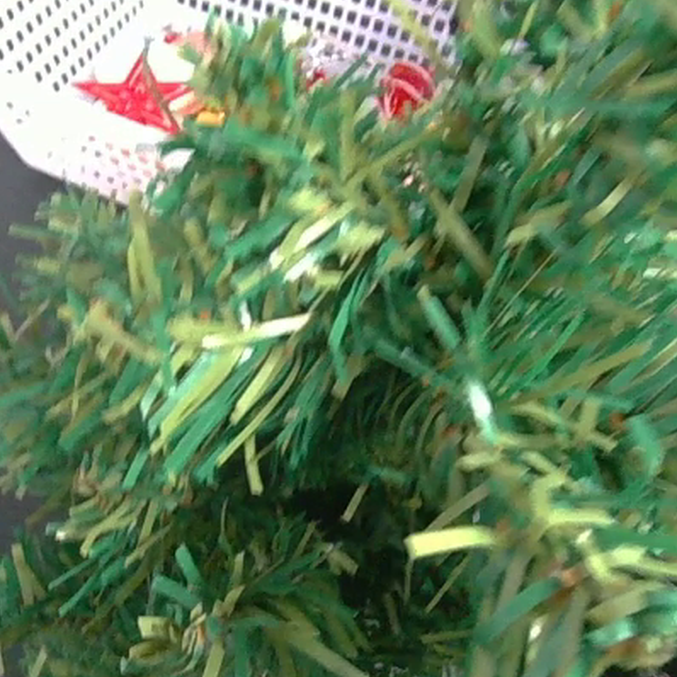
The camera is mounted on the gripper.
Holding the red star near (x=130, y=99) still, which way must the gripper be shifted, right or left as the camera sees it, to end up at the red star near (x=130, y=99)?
left
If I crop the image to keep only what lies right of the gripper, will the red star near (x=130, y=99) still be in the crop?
no
